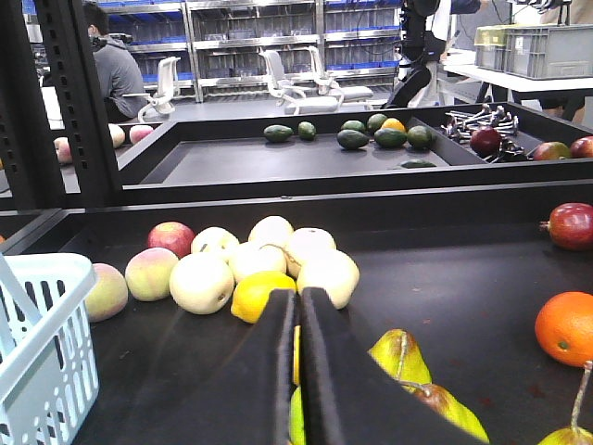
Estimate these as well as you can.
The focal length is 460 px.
Operator: I wonder if the surface at (400, 421) is further away from the camera than the surface at (462, 151).
1. No
2. Yes
Robot: 1. No
Operator: the depth at the surface at (426, 117)?
1. 3.28 metres
2. 1.59 metres
3. 6.79 metres
Robot: 2. 1.59 metres
Operator: depth of the surface at (241, 125)
1. 2.43 metres
2. 1.06 metres
3. 1.61 metres
Robot: 3. 1.61 metres
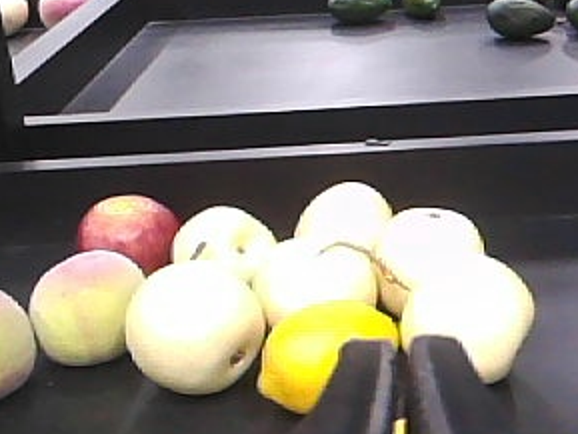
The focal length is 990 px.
Operator: I wonder if the surface at (71, 195) is further away from the camera than the surface at (363, 255).
1. No
2. Yes
Robot: 2. Yes
Operator: the depth at the surface at (425, 393)?
1. 0.33 metres
2. 0.18 metres
3. 0.10 metres
4. 0.59 metres
Robot: 3. 0.10 metres
Operator: depth of the surface at (255, 95)
1. 1.22 metres
2. 2.64 metres
Robot: 1. 1.22 metres
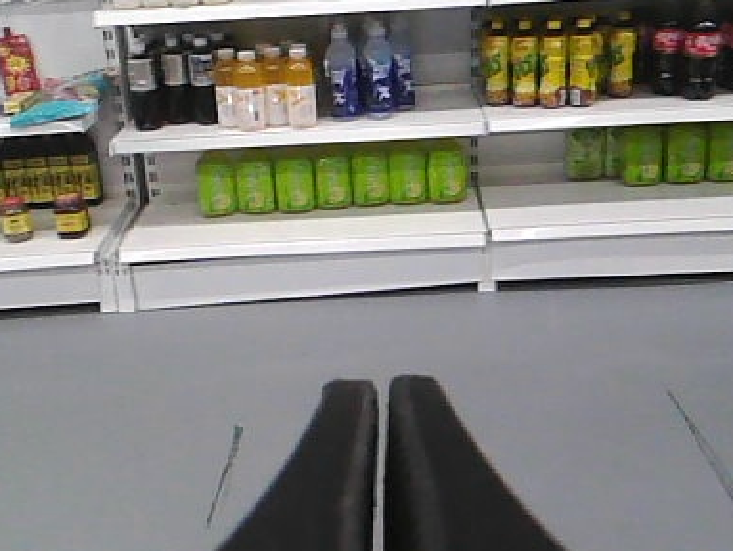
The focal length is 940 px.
Operator: the depth at the surface at (238, 66)?
1. 1.38 metres
2. 0.56 metres
3. 2.17 metres
4. 0.88 metres
Robot: 3. 2.17 metres
Operator: depth of the surface at (37, 60)
1. 2.46 metres
2. 4.85 metres
3. 9.56 metres
Robot: 1. 2.46 metres
